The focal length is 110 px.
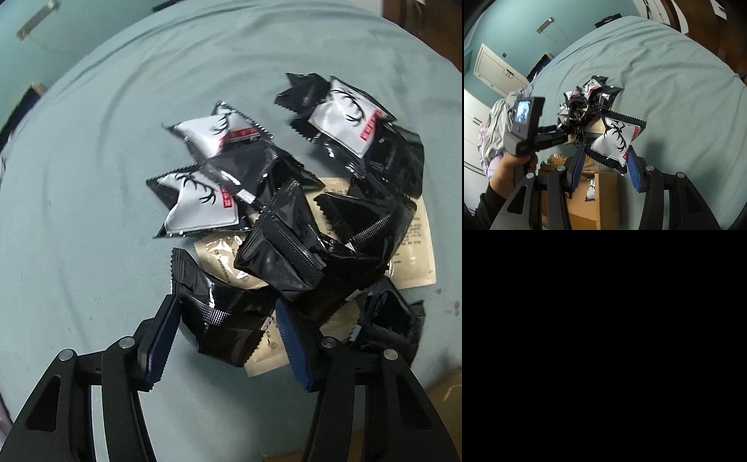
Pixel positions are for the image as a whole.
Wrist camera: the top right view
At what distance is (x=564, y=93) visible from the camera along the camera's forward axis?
1.163ft

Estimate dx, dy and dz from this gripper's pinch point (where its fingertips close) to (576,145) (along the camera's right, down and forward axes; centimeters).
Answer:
(-7.6, 3.0, 14.1)

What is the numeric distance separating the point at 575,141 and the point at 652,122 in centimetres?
18.4

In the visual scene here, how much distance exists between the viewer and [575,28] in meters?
1.191

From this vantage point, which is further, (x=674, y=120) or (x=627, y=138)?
(x=674, y=120)

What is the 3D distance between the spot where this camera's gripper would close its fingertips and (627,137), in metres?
0.034

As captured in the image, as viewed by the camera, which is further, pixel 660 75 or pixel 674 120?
pixel 660 75

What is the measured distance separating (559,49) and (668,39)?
5.864 feet

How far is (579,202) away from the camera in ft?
0.679

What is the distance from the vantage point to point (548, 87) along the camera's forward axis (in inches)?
21.29

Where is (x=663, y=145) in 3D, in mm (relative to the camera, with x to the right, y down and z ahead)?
(105, 46, 174)

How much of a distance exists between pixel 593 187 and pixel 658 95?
0.233m

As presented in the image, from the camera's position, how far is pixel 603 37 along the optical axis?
0.487 meters

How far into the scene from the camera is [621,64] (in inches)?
12.29

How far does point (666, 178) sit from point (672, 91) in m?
0.201

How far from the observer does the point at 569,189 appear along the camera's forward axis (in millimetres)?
58

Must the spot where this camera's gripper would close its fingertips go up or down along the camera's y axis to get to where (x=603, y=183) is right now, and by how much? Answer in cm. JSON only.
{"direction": "down", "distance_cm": 6.0}

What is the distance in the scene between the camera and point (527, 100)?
0.570 ft

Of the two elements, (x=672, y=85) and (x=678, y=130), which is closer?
(x=678, y=130)

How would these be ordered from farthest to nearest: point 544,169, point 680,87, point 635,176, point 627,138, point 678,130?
1. point 544,169
2. point 680,87
3. point 678,130
4. point 627,138
5. point 635,176

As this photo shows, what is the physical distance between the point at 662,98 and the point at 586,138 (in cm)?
19.1

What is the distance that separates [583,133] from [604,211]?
0.573 ft

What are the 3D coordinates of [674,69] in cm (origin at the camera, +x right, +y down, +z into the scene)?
(17.5, -12.7, 21.4)

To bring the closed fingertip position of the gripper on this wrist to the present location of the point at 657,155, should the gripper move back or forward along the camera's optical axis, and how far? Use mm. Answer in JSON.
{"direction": "forward", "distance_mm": 45}

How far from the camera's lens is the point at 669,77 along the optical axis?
0.216 m

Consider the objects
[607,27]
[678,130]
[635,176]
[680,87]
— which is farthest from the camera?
[607,27]

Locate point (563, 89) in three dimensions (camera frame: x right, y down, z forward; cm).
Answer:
(-17.6, -12.9, 42.7)
